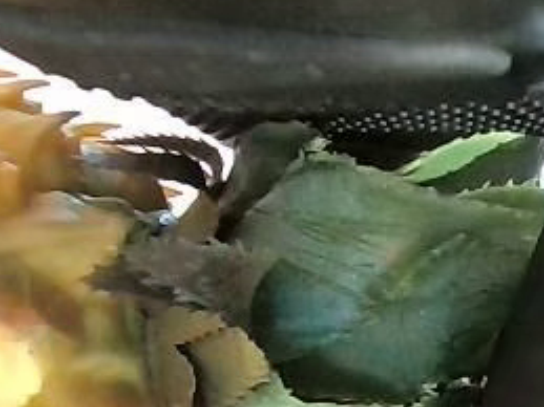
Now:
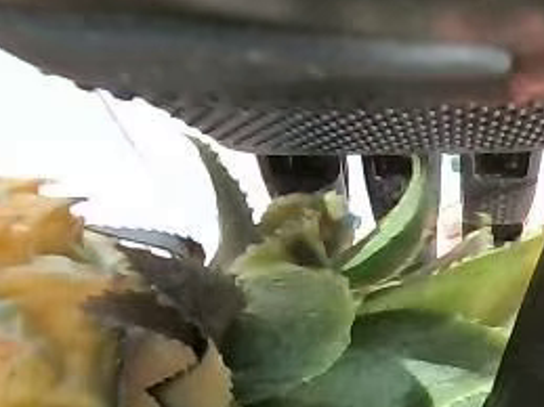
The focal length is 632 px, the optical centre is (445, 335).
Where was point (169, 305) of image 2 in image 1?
moved
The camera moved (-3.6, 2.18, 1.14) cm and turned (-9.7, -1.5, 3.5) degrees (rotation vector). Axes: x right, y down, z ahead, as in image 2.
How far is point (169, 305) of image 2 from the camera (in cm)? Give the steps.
Same point in image 1: it moved, so can't triangulate
Depth ≈ 8.6 cm
